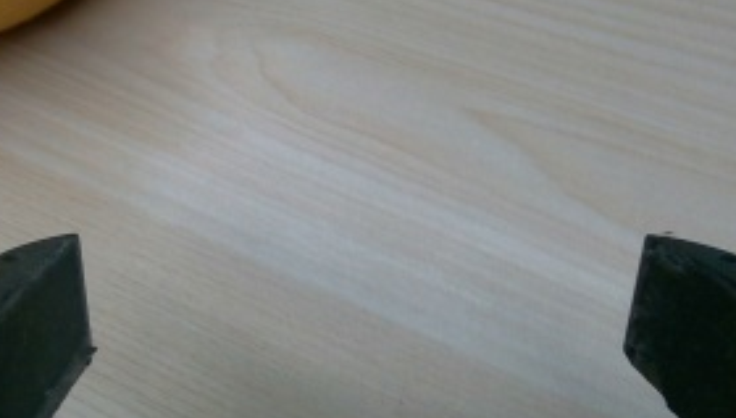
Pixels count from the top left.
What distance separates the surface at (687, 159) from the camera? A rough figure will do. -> About 17 cm.
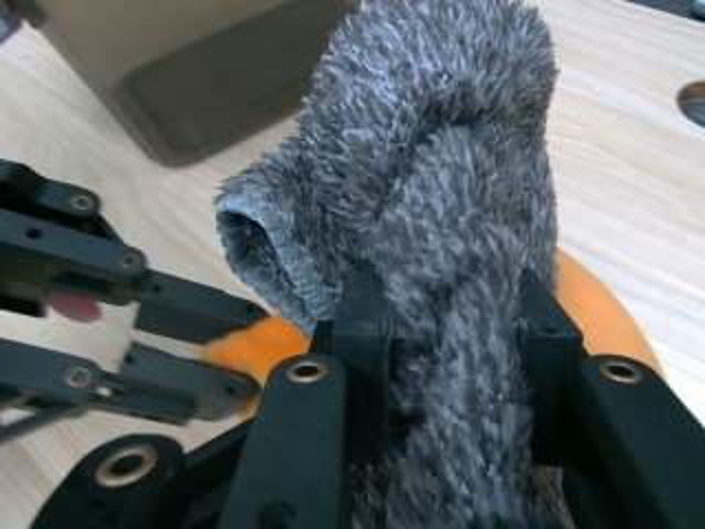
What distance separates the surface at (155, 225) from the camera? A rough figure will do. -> About 29 cm.
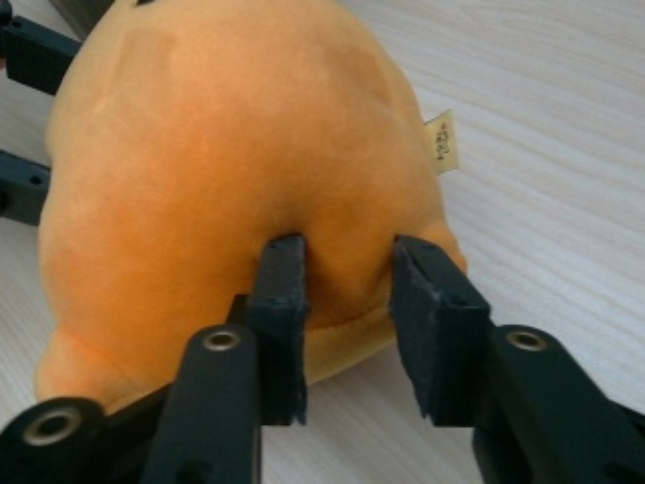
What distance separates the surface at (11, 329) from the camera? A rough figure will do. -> About 19 cm.
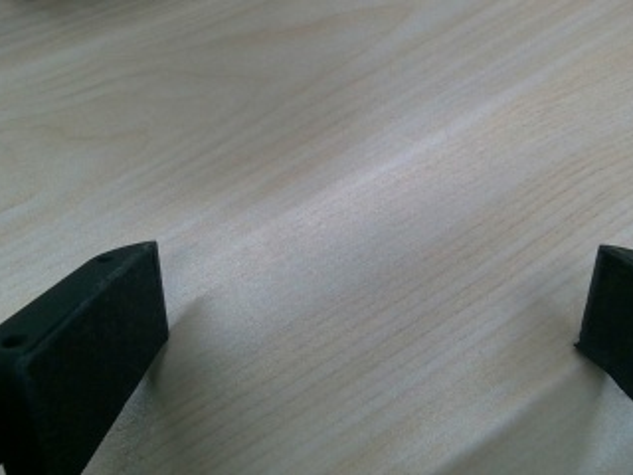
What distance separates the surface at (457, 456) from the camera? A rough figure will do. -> About 9 cm.
